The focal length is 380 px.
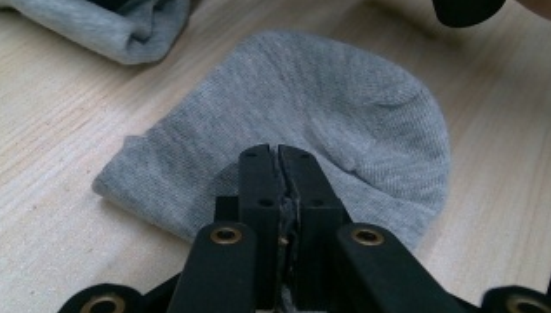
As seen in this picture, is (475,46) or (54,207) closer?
(54,207)

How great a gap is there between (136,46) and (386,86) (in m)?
0.083

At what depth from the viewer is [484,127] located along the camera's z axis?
15.3 centimetres

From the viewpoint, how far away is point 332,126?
0.123 m

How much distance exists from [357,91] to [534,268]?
0.080 meters

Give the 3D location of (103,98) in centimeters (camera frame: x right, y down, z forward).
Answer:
(-5.8, -2.0, 12.3)

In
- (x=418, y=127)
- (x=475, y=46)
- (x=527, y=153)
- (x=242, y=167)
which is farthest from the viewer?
(x=475, y=46)

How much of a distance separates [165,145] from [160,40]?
0.052 metres

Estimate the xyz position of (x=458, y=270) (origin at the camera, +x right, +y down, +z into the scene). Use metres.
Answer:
(0.056, 0.035, 0.120)

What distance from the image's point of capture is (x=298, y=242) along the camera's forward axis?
0.252 feet

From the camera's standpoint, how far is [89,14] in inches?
4.42

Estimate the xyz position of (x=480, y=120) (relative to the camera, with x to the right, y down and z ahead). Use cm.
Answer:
(8.0, -1.4, 15.4)

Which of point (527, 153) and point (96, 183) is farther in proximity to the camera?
point (527, 153)

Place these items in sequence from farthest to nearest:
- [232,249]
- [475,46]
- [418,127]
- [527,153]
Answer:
[475,46]
[527,153]
[418,127]
[232,249]

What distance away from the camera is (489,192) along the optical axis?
5.42 inches

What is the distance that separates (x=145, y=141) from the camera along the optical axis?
96 mm

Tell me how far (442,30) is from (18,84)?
17.5 cm

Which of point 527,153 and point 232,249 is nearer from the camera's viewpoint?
point 232,249

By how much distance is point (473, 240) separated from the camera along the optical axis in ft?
0.415

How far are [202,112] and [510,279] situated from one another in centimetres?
10.7

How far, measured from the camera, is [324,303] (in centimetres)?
7.7

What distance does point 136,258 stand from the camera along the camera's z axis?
0.100 metres
